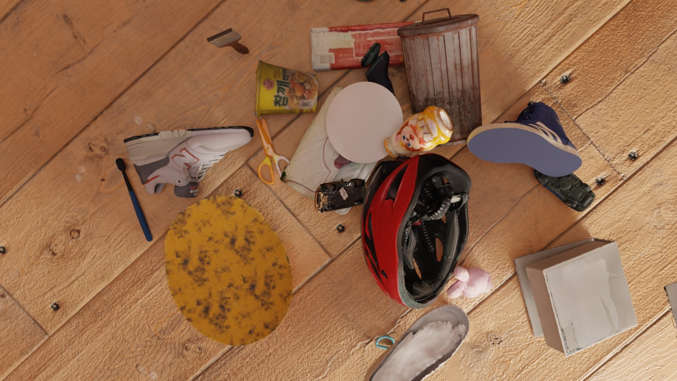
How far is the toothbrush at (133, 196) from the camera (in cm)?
91.9
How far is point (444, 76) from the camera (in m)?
0.756
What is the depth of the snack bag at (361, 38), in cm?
88.9
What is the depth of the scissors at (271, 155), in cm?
91.4
